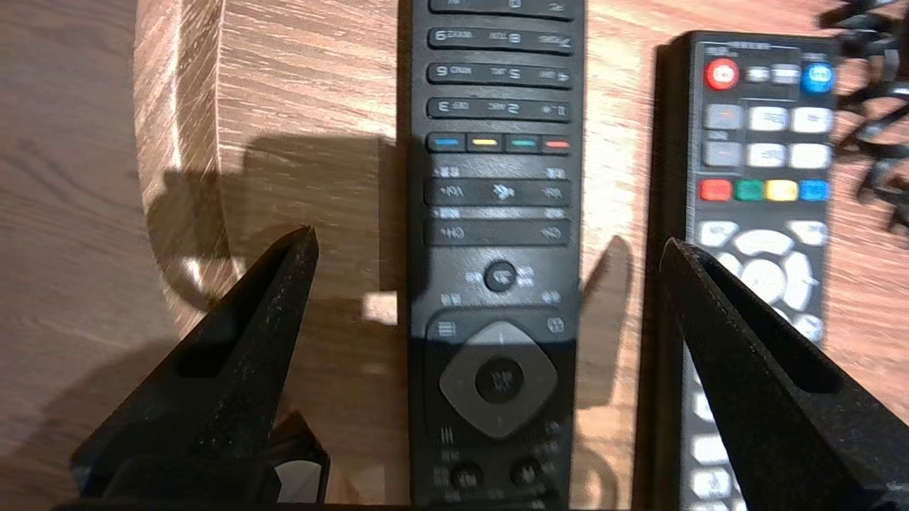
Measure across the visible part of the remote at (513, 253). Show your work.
Real size ≈ 4.6 cm
Opposite edges: (408, 252), (579, 254)
Apparent size = sqrt((579 - 408)^2 + (254 - 252)^2) = 171 px
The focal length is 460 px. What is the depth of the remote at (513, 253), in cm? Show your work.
Depth = focal length * real size / apparent size = 460 * 4.6 / 171 = 12.4 cm
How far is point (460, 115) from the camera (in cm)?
12.0
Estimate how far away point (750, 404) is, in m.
0.08
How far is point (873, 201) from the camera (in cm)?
16.3
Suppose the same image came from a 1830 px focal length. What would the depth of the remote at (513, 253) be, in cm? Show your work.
Depth = focal length * real size / apparent size = 1830 * 4.6 / 171 = 49.2 cm
